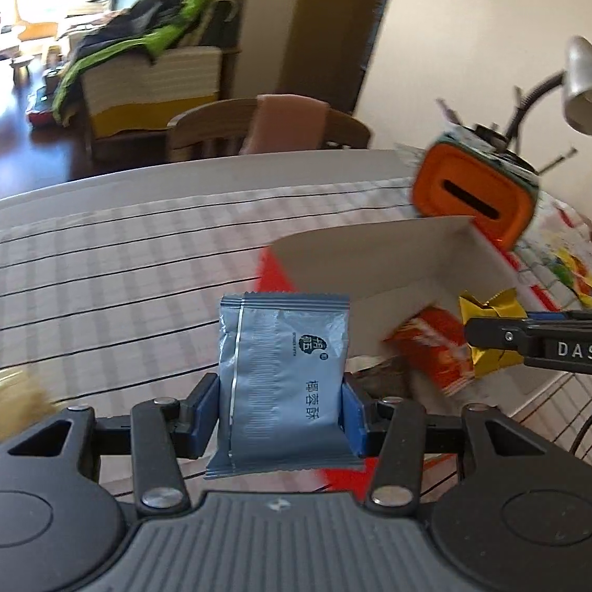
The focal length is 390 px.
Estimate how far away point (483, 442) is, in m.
0.07
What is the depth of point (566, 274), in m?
0.57
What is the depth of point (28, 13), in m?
2.81
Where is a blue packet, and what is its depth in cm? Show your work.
Location: (282, 385)
Edge pixels: (276, 292), (288, 470)
Apparent span = sqrt((288 - 276)**2 + (470 - 292)**2) = 178 px
Real span ~ 6.8 cm
Distance from the camera = focal length * real span / apparent span = 390 * 6.8 / 178 = 14.9 cm
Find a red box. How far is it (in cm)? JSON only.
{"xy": [392, 275], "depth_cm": 45.3}
